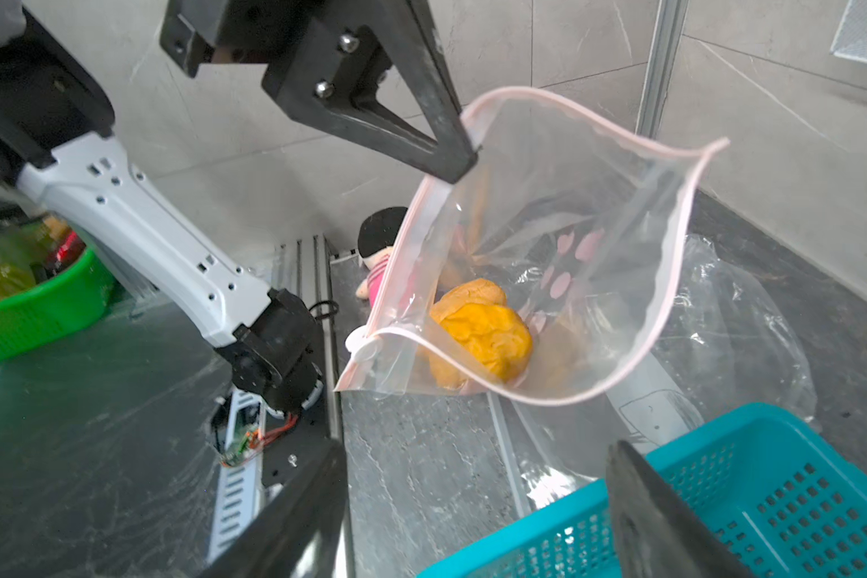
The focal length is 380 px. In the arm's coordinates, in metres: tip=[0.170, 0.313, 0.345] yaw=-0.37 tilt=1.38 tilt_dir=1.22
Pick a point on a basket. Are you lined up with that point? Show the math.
Basket: pixel (790, 505)
Where the gripper would land, going straight down: below the image
Error right in the image ≈ 0.240 m
Error up in the image ≈ 0.083 m
Image right, in the arm's axes = (cos(yaw), sin(yaw)) = (cos(-0.37), sin(-0.37)) = (0.932, -0.362)
Image up, in the arm's axes = (-sin(yaw), cos(yaw)) = (0.362, 0.932)
Move = error right · image right + error up · image up = 0.240 · (0.932, -0.362) + 0.083 · (0.362, 0.932) = (0.254, -0.010) m
New position = tip + move = (0.170, 0.313) + (0.254, -0.010) = (0.424, 0.303) m
Distance to move = √(0.254² + (-0.010)²) = 0.254 m
Lined up (within 0.02 m)? 0.254 ≥ 0.02, so no
